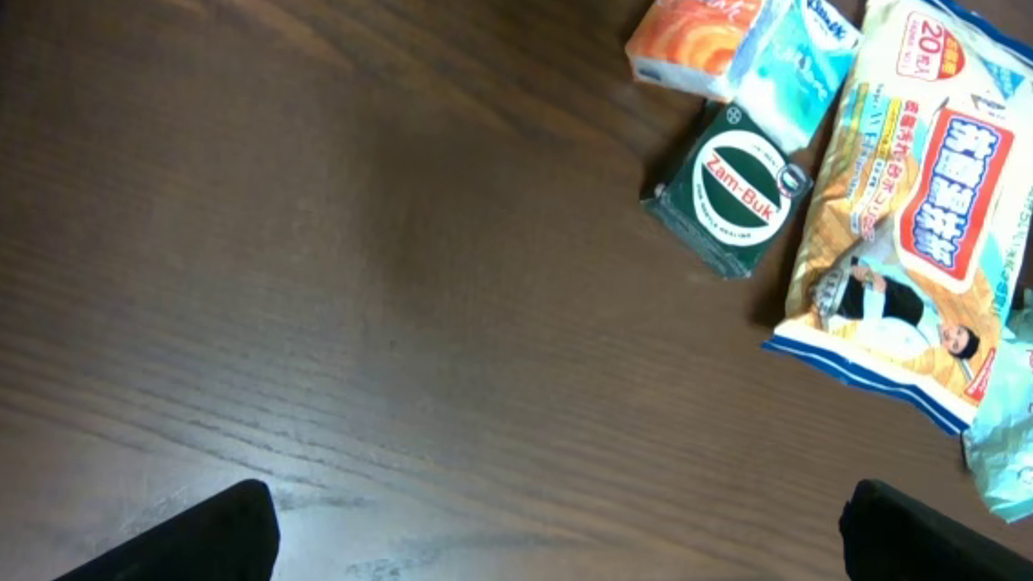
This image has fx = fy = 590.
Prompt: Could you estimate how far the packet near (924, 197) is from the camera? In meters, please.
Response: approx. 0.300 m

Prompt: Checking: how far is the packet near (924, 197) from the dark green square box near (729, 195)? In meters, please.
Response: approx. 0.106 m

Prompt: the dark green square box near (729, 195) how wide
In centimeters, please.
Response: approx. 6.0 cm

